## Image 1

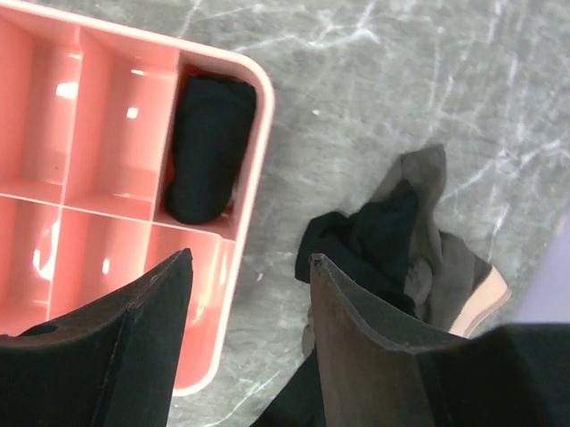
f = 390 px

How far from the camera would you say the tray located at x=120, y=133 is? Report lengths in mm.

308 mm

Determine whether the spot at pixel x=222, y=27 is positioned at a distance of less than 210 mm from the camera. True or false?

False

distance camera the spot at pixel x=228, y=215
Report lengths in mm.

311 mm

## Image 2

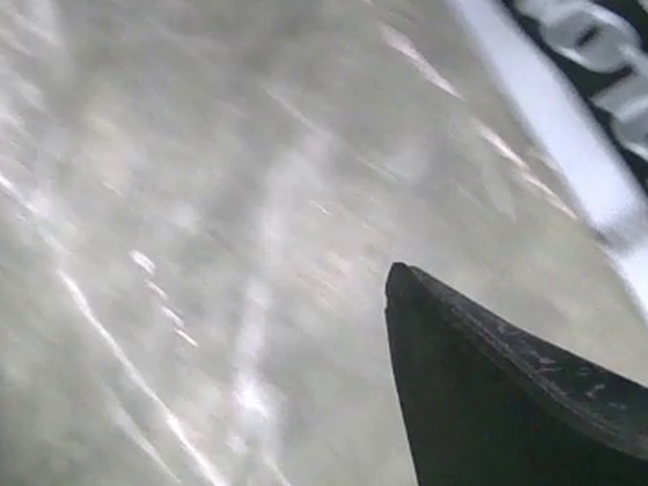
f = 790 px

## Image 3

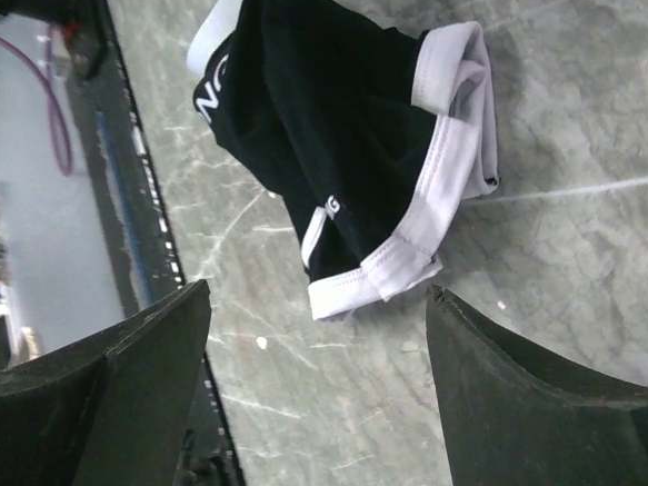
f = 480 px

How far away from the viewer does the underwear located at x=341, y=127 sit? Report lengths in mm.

207 mm

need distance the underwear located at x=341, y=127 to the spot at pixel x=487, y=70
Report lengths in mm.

73 mm

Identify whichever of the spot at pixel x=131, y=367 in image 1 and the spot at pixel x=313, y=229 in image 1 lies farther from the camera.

The spot at pixel x=313, y=229 in image 1

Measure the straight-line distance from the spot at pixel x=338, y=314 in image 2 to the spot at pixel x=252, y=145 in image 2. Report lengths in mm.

62 mm

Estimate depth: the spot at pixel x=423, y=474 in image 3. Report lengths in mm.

256 mm

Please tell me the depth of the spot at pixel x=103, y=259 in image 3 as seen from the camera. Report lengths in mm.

526 mm

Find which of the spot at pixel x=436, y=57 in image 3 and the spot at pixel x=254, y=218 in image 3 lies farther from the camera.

The spot at pixel x=254, y=218 in image 3

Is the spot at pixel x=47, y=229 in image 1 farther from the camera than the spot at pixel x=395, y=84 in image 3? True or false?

True

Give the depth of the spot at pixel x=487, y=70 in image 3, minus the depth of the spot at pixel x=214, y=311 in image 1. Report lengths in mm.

-105 mm

